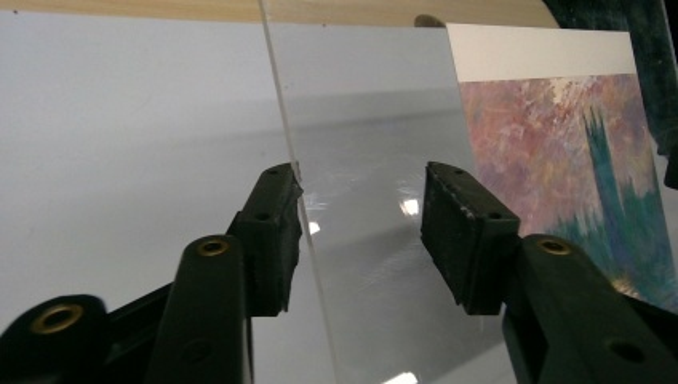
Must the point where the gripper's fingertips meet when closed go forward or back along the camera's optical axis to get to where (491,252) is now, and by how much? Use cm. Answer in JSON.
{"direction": "back", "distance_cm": 3.4}

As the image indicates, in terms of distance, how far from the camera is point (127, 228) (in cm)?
18.4

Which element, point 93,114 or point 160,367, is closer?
point 160,367

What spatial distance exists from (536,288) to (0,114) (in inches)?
9.96

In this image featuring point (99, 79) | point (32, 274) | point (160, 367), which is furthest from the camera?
point (99, 79)

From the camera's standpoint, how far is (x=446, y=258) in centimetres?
9.4

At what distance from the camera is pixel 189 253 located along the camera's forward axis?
0.07 metres

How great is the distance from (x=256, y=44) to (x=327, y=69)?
0.06 metres

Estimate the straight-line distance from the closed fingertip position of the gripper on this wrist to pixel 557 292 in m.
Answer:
0.06

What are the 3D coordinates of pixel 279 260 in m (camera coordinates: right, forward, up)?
(-0.014, 0.081, -0.016)

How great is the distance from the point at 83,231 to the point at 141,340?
14.6 centimetres

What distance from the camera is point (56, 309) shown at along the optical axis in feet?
0.20

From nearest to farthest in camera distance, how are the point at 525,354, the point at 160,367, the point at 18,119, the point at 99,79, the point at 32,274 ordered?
1. the point at 160,367
2. the point at 525,354
3. the point at 32,274
4. the point at 18,119
5. the point at 99,79

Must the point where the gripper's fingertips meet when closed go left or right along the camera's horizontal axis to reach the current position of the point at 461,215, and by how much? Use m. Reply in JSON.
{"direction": "right", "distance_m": 0.020}

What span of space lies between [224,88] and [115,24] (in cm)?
7.9

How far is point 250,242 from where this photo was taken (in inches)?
3.11

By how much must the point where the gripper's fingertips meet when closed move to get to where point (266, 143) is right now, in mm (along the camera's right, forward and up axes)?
(-59, 120, 40)

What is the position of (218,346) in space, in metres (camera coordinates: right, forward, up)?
(-0.018, 0.051, -0.023)

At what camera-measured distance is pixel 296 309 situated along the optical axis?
201 mm

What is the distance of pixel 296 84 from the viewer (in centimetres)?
25.8

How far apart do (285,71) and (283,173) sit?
17.9 cm

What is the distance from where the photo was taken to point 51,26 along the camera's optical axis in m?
0.21

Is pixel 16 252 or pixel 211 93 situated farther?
pixel 211 93

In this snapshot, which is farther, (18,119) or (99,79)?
(99,79)

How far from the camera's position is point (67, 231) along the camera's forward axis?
17.4 centimetres

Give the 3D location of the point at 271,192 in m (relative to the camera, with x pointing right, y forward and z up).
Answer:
(-0.018, 0.091, 0.000)

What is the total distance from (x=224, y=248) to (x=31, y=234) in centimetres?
15.8
